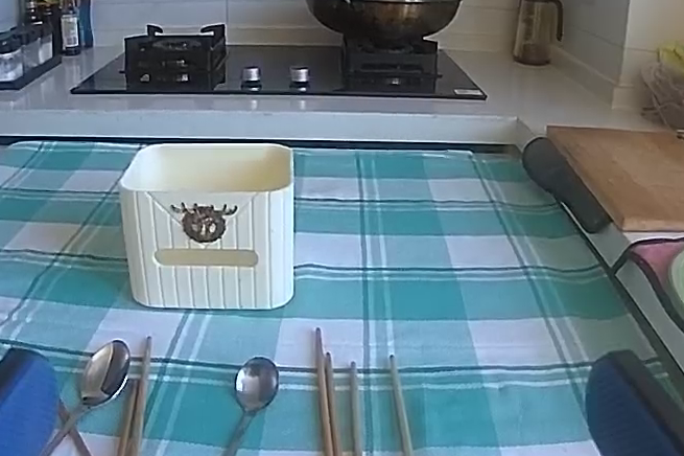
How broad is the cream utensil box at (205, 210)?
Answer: Approx. 15.8 cm
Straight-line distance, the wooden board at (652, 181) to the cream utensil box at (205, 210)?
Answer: Approx. 52.7 cm
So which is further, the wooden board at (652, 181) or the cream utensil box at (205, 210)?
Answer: The wooden board
